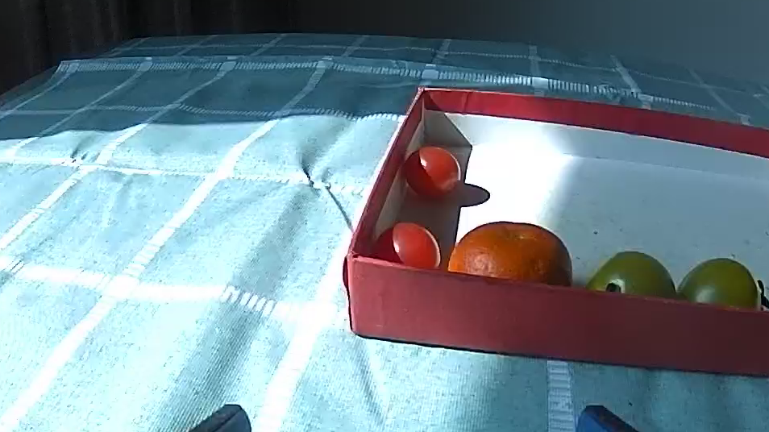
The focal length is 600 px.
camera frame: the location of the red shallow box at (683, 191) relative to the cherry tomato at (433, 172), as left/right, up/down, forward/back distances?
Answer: right 14.7 centimeters / down 0.2 centimeters / forward 3.4 centimeters
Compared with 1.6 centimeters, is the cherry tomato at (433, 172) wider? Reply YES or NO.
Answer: YES
